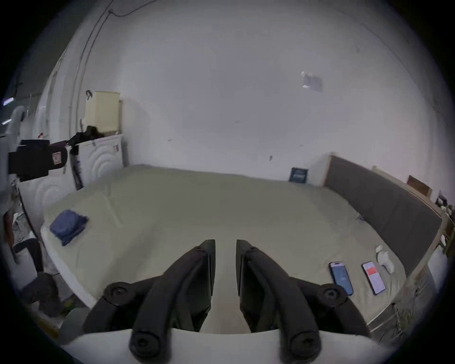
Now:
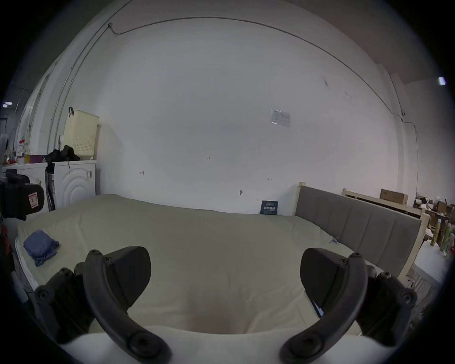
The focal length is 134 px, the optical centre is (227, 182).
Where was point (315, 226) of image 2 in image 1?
[343, 200]
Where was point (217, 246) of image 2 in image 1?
[246, 210]
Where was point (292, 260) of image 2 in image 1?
[319, 231]
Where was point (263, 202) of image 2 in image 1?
[293, 169]
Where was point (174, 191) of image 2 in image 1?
[203, 156]
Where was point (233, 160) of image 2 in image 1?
[263, 125]
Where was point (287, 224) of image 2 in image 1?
[316, 194]
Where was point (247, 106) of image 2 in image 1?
[275, 70]
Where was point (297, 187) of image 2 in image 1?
[328, 157]
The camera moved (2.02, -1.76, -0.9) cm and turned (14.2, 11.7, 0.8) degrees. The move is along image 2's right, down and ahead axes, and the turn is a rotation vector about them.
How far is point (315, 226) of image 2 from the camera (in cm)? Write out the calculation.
Match in image 1: (343, 200)
Lens distortion: too large to triangulate
Estimated depth ≈ 84.1 cm
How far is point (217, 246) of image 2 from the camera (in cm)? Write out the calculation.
Match in image 1: (246, 210)
Lens distortion: too large to triangulate
Estimated depth ≈ 62.1 cm
